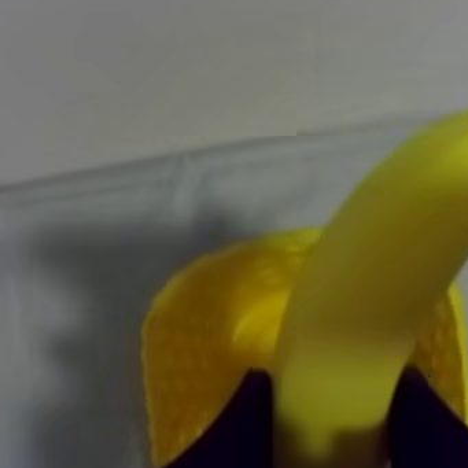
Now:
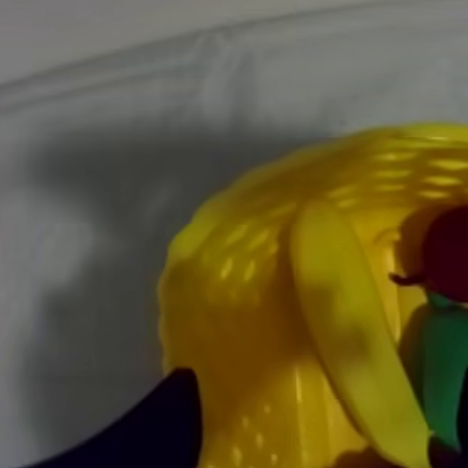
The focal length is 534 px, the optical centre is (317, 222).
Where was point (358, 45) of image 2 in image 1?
[287, 165]
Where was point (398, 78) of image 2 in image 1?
[316, 190]
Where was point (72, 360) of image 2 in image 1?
[69, 397]
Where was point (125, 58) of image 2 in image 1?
[117, 170]
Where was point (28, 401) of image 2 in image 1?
[31, 429]
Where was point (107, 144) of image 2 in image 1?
[102, 235]
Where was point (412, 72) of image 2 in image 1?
[326, 185]
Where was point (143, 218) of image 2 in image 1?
[128, 291]
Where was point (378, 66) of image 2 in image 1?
[301, 181]
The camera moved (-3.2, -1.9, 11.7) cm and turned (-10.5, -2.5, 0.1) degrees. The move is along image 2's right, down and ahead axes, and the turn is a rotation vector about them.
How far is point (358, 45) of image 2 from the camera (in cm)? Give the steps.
Match in image 1: (287, 165)
Lens distortion: too large to triangulate
Estimated depth ~ 32.2 cm
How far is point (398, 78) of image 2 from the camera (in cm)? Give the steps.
Match in image 1: (316, 190)
Lens distortion: too large to triangulate
Estimated depth ~ 31.7 cm
